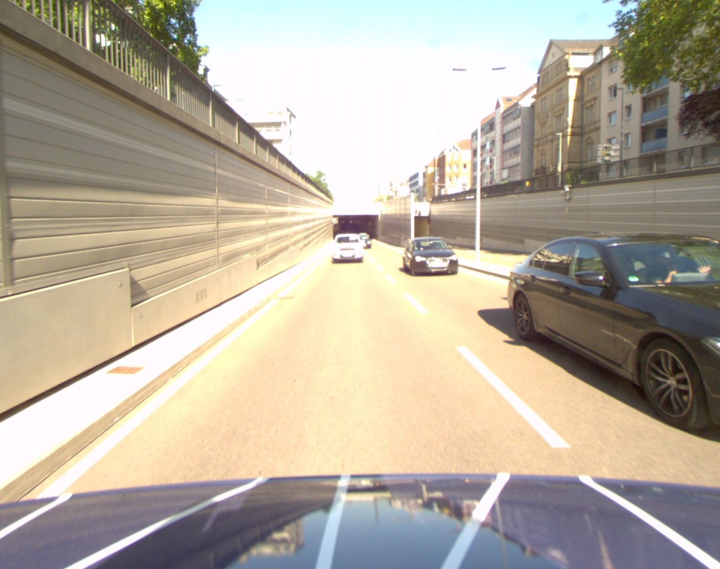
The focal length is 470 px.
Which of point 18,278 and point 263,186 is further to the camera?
point 263,186

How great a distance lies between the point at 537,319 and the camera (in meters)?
6.14

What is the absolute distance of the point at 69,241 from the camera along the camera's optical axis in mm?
4553

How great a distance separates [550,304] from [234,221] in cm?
769

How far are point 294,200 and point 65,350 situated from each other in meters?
19.0

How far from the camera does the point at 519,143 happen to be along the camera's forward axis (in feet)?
238

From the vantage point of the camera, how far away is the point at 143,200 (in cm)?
610

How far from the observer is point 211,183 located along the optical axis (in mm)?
9097

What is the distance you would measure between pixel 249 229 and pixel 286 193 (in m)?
7.69

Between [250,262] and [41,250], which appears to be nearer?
[41,250]

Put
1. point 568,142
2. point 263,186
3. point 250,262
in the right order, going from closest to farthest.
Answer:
point 250,262, point 263,186, point 568,142

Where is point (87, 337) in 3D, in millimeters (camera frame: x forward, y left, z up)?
(4840, 2847, -535)

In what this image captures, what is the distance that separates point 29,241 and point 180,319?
11.9 feet

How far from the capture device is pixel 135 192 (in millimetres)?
5905

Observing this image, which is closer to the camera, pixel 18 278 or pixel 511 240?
pixel 18 278

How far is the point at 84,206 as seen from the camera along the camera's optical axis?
15.6 ft

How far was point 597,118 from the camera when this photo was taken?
53.5m

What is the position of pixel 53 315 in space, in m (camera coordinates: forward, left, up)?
(4.27, 2.84, -0.27)

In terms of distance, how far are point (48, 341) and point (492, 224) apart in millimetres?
45395

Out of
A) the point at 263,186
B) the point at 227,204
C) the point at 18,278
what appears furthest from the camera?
the point at 263,186

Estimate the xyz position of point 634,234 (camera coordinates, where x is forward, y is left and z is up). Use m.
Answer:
(23.40, -13.55, 2.58)

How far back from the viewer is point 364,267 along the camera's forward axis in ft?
78.1

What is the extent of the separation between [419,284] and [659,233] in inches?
531
